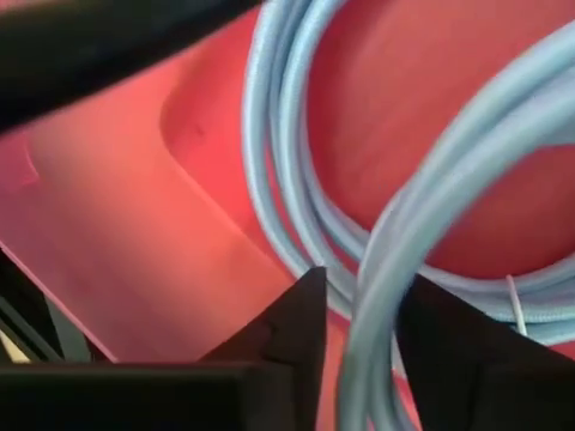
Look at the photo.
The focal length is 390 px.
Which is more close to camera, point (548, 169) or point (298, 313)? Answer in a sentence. Of point (298, 313) and point (548, 169), the one nearer the lens is point (298, 313).
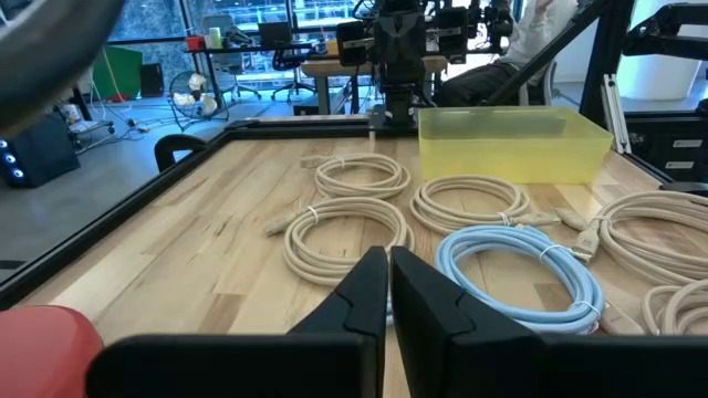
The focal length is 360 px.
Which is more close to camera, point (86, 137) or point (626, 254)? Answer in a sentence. Of point (626, 254) and point (86, 137), the one nearer the lens is point (626, 254).
